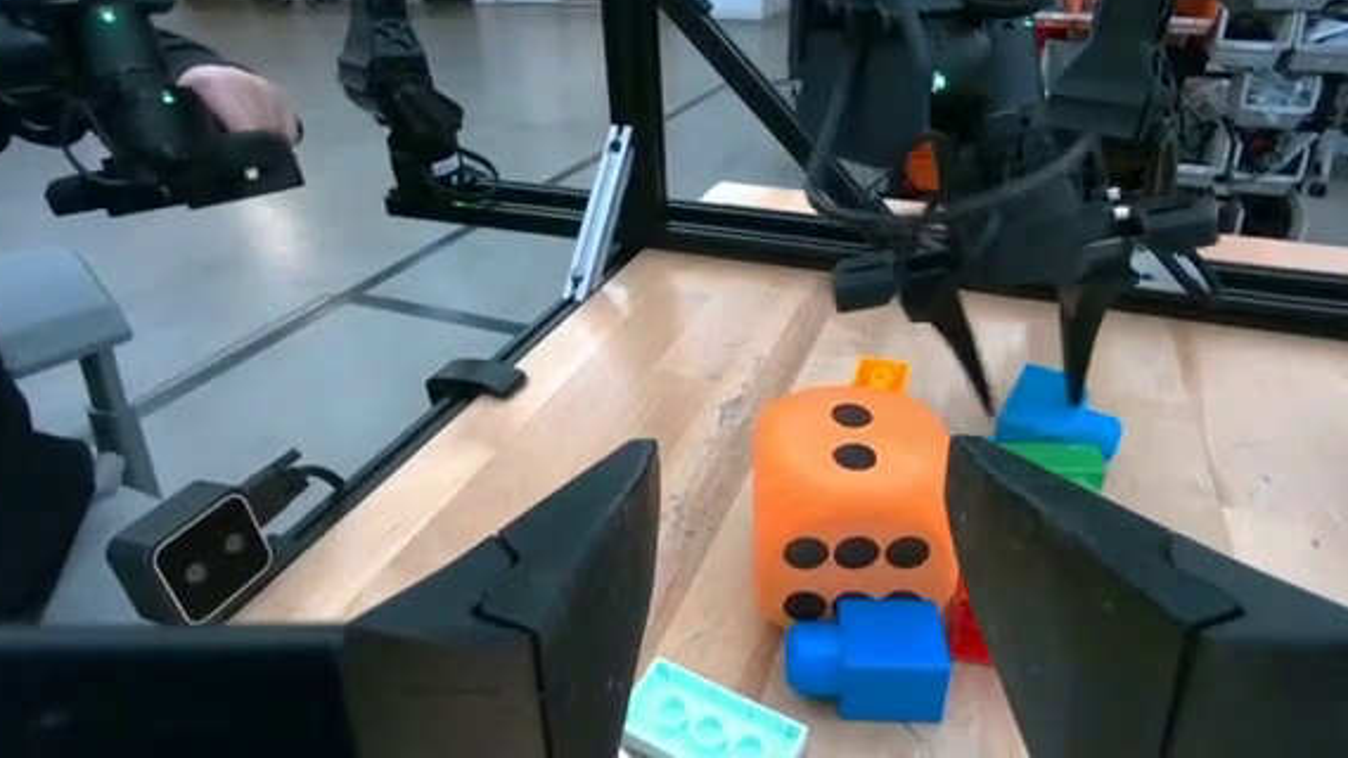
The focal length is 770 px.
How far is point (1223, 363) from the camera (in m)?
0.499
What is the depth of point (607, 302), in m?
0.592
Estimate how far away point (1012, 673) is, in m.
0.085
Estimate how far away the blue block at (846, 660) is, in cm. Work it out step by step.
Actual size ~ 6.0 cm
Edge pixels: (785, 660), (951, 660)
Size in pixels = 951 - 785 = 166 px
Distance from the camera = focal length * actual size / size in pixels = 770 * 6.0 / 166 = 27.8 cm
